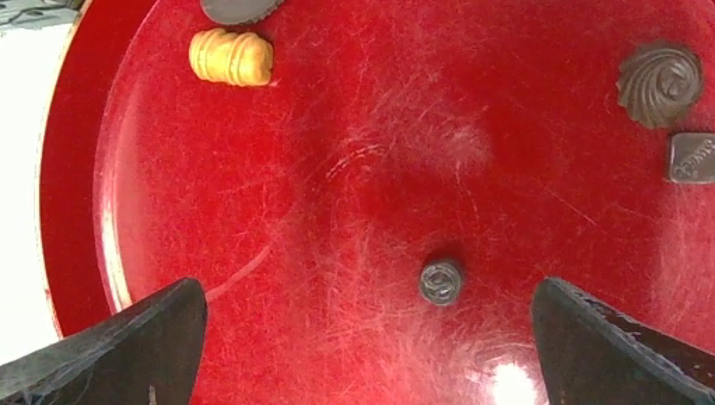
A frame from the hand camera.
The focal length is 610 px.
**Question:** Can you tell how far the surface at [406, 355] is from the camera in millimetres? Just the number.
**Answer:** 248

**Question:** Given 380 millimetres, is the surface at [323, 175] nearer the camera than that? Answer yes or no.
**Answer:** Yes

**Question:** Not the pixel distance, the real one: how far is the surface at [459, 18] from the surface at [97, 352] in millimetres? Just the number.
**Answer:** 183

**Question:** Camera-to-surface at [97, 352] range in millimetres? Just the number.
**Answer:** 96

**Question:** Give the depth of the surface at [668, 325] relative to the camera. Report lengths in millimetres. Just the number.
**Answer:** 221

